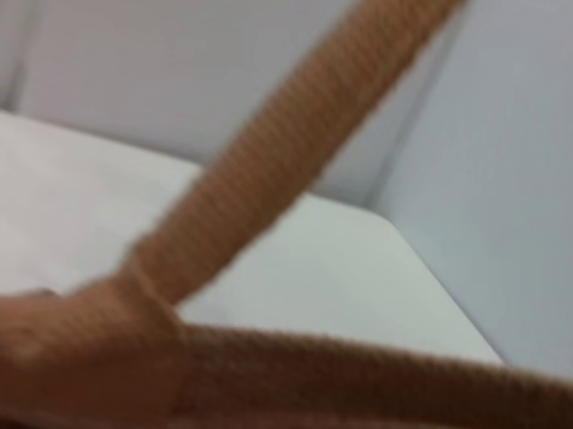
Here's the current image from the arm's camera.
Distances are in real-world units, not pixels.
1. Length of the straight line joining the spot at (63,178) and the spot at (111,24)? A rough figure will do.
20 cm.
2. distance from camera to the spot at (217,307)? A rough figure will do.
46 cm.
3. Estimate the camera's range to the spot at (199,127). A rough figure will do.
74 cm.
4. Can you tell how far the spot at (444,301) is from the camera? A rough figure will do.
61 cm.
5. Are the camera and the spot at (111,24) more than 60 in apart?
No.
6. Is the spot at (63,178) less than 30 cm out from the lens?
No.
